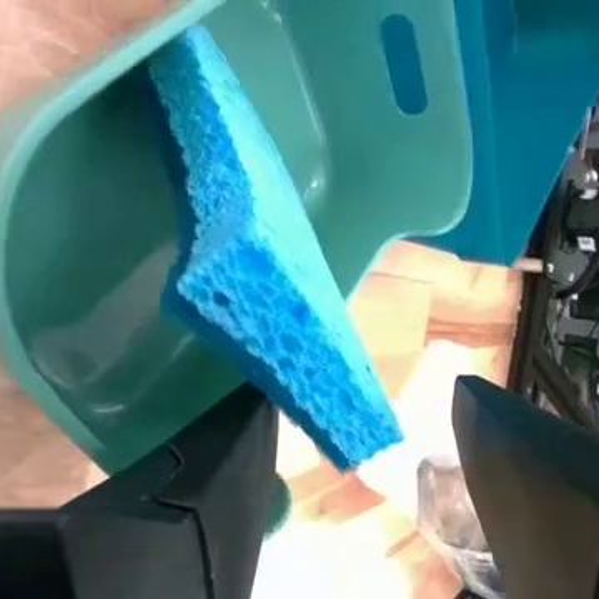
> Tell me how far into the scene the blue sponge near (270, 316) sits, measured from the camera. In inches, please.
3.2 inches.
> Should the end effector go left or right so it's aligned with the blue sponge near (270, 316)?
Left.
